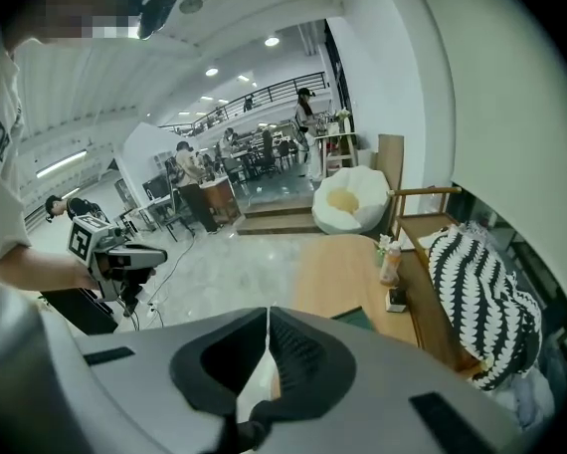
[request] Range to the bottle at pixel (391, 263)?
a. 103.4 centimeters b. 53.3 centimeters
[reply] b. 53.3 centimeters
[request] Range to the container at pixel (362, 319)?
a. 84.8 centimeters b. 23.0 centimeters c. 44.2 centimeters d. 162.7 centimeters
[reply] c. 44.2 centimeters
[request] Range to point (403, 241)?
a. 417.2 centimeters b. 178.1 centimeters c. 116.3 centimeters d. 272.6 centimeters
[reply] c. 116.3 centimeters
